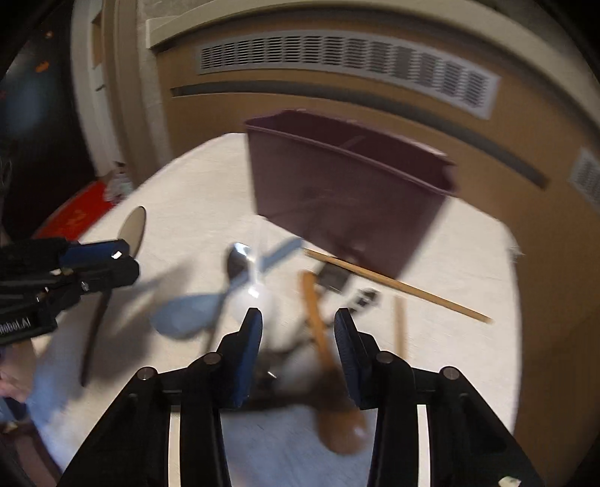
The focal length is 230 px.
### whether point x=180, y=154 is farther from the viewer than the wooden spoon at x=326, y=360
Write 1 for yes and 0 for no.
1

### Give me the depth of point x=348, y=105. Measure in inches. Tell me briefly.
12.6 inches or so.

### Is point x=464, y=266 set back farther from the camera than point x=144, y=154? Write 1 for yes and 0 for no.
0

